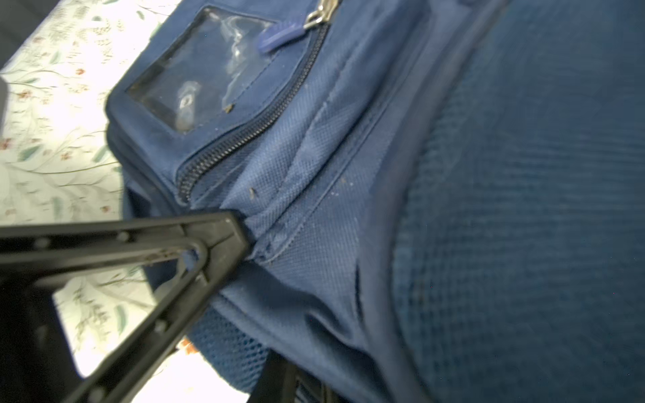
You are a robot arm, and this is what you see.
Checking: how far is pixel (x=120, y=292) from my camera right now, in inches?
8.0 inches
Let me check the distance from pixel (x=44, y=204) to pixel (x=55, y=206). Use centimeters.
1.7 centimeters
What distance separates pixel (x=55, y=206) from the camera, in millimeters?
247 millimeters
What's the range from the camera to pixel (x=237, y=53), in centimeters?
12.3 centimeters
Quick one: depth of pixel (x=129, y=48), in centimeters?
31.2 centimeters
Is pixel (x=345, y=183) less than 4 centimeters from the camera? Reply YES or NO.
NO
